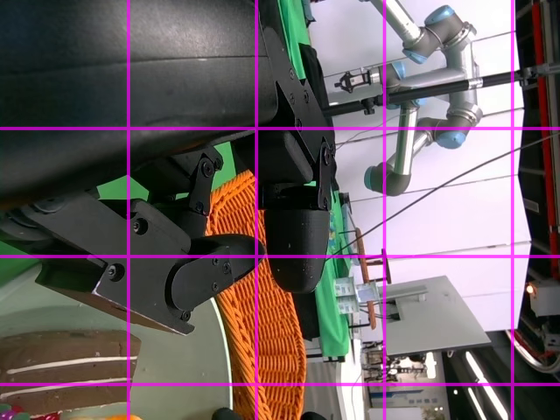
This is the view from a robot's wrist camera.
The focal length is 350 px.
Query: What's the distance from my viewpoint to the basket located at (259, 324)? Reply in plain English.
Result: The camera sees the basket located at (259, 324) at a depth of 45.9 cm.
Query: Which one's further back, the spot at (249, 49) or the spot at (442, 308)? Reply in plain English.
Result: Seen from the camera, of the spot at (249, 49) and the spot at (442, 308) the further one is the spot at (442, 308).
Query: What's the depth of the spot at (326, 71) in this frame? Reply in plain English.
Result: In this image, the depth of the spot at (326, 71) is roughly 182.9 cm.
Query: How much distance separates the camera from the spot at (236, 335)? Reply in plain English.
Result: From where the picture was taken, the spot at (236, 335) is about 27.0 cm away.
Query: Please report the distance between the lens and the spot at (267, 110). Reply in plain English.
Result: Measured from the camera, the spot at (267, 110) is 9.7 cm away.
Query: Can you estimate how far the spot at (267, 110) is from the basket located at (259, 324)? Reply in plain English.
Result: The real-world distance between the basket located at (259, 324) and the spot at (267, 110) is approximately 40.5 cm.
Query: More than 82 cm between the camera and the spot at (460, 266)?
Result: Yes
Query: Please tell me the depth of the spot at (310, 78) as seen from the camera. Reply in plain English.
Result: The spot at (310, 78) sits 109.0 cm from the camera.
